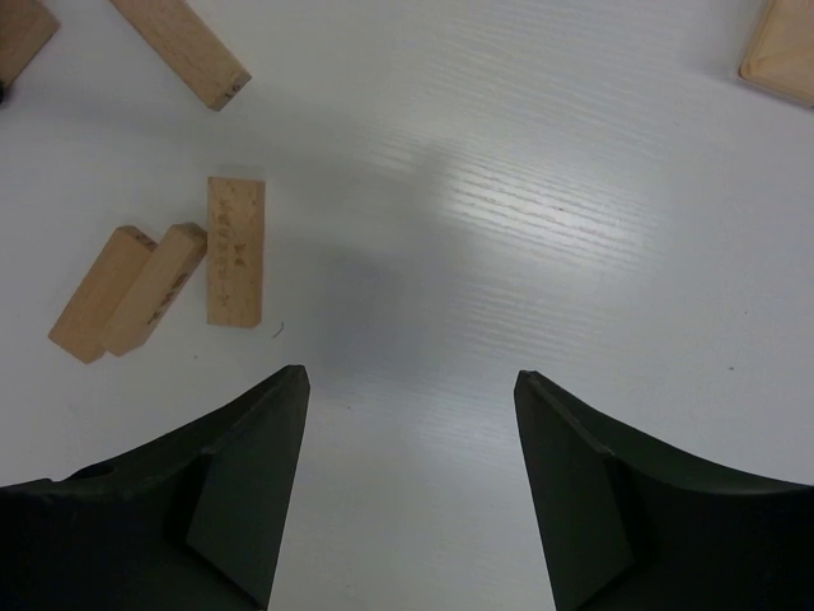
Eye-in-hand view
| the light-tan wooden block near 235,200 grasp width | 1.0 inches |
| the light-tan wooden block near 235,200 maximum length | 2.9 inches |
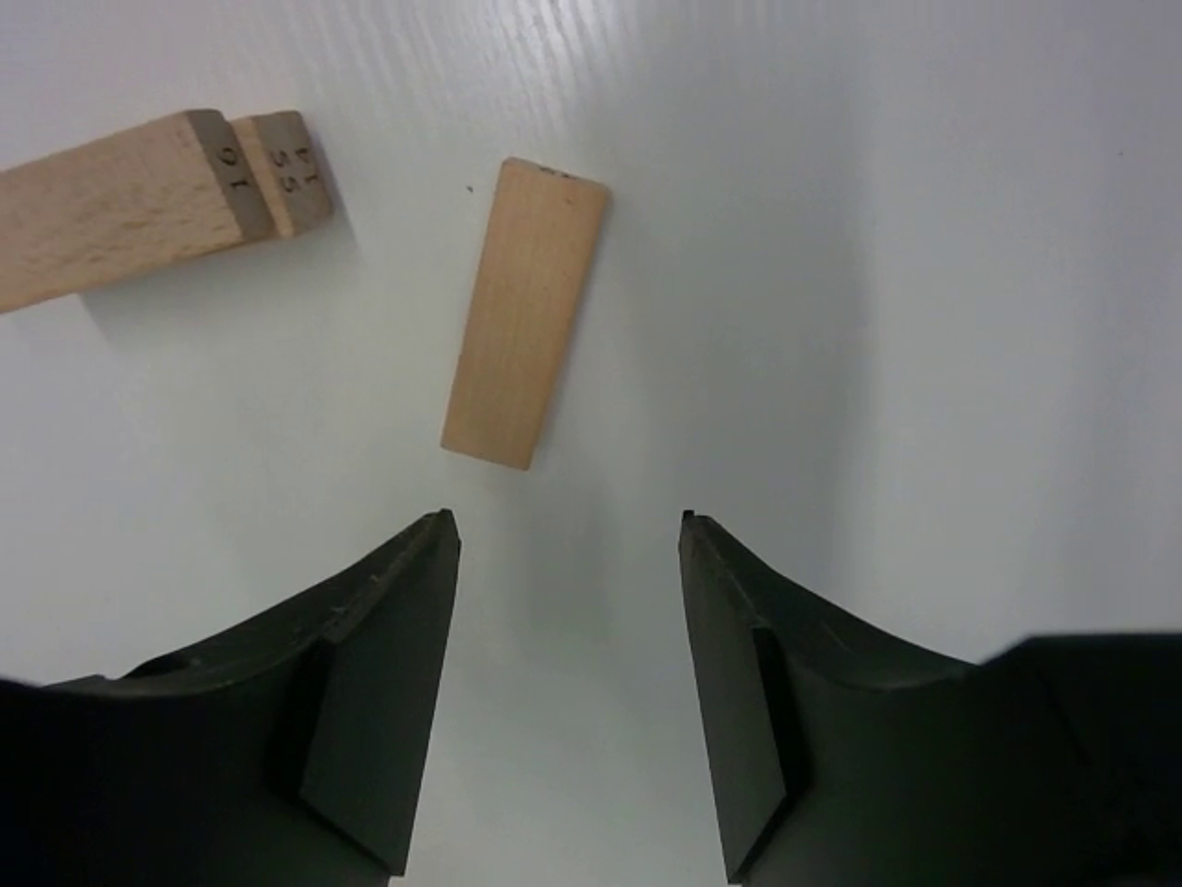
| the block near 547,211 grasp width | 1.0 inches |
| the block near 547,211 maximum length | 3.0 inches |
